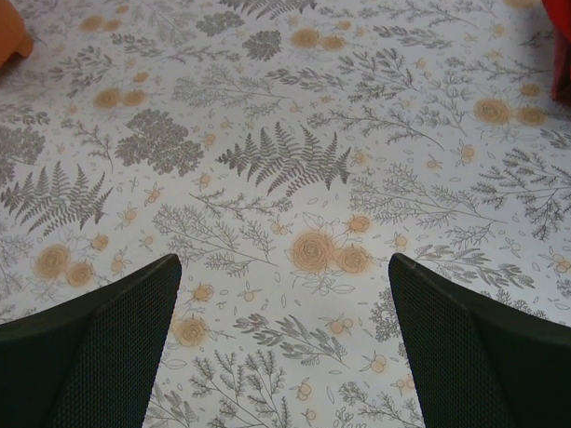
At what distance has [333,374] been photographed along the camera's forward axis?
318mm

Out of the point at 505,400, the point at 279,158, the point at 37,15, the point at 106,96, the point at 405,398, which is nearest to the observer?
the point at 505,400

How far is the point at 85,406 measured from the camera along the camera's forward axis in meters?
0.081

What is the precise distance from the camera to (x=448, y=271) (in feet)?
1.125

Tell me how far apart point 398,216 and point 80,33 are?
1.864 feet

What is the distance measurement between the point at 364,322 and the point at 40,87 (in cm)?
55.6

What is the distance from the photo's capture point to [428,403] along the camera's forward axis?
0.109 m

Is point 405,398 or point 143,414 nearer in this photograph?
point 143,414

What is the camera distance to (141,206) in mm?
421

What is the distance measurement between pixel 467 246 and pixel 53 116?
21.53 inches

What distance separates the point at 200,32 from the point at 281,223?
0.344 m

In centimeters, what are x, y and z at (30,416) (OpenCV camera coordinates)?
(-4.7, 3.7, 6.7)

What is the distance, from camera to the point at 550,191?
1.192ft

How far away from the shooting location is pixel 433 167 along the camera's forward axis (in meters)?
0.393

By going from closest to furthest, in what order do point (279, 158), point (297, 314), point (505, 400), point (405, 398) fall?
point (505, 400) < point (405, 398) < point (297, 314) < point (279, 158)

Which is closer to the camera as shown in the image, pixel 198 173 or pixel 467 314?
pixel 467 314

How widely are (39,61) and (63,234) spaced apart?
322mm

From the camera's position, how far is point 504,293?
0.328 metres

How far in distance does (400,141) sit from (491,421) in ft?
1.214

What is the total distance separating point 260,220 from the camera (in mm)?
393

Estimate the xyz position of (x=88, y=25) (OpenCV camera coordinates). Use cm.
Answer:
(-31.8, -30.5, 58.7)

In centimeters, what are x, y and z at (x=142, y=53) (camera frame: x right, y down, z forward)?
(-21.2, -23.8, 53.9)
